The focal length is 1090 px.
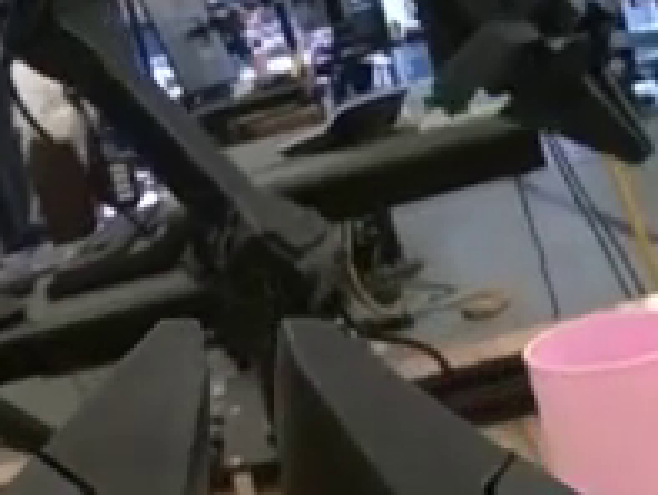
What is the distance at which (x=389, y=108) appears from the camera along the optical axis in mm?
1335

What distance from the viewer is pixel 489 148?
121.9cm

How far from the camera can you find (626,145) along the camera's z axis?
0.636 m

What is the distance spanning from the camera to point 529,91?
63.1 cm

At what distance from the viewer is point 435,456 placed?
0.078 metres

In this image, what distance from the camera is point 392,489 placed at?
0.076 m

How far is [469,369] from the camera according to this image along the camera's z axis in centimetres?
84.5

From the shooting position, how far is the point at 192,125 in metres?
0.765

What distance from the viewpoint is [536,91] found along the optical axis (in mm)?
629
